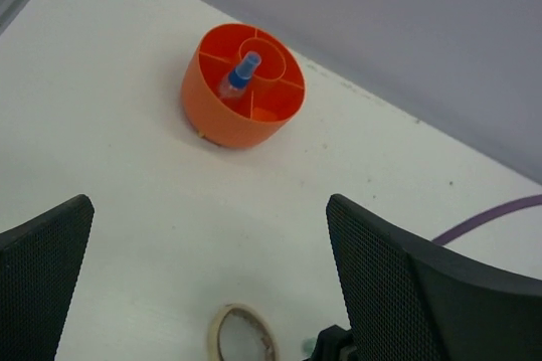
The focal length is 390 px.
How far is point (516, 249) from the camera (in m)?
0.680
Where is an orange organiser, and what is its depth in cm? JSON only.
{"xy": [225, 118], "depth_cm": 45.6}
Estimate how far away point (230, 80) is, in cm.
42.3
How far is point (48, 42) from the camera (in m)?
0.498
